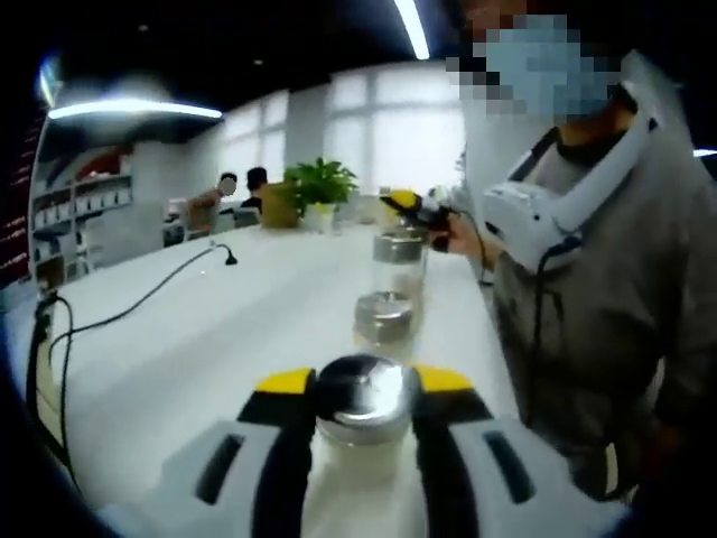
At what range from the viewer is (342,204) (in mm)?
1216

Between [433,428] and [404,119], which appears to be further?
[404,119]

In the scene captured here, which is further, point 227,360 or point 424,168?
point 424,168

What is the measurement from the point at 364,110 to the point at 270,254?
2613mm

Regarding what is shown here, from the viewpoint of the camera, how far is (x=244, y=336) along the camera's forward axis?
10.25 inches

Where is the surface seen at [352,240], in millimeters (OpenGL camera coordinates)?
(-42, 97, -877)

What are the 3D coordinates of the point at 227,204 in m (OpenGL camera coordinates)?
(-2.452, 1.113, -3.615)

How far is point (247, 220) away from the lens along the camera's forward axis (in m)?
1.906

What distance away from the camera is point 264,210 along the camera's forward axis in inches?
46.67

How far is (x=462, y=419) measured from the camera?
64 mm

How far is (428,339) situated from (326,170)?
1062mm

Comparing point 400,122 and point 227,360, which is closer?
point 227,360

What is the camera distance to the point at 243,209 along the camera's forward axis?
1864 mm

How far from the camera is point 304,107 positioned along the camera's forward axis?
2.670 m

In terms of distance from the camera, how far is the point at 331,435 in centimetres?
8.4

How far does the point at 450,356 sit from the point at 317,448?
0.173m

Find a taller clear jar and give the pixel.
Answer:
(400, 260)

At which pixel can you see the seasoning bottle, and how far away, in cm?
(361, 409), 8.3 cm

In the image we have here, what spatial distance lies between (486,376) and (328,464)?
175mm
